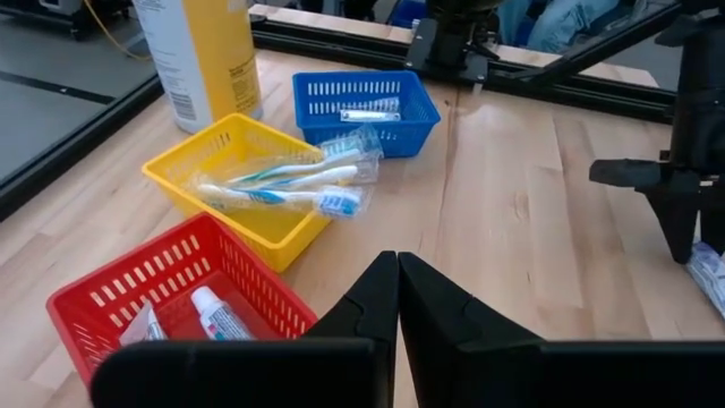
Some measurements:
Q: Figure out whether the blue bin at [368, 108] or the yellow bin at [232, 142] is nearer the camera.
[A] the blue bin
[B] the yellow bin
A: B
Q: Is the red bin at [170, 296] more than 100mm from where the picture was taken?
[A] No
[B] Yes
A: B
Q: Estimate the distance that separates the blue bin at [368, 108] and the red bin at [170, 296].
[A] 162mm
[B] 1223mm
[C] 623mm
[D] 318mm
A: D
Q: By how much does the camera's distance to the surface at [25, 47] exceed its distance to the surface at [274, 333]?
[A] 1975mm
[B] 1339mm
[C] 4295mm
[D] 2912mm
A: A
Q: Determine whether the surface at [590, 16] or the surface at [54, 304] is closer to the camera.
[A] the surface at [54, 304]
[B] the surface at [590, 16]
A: A
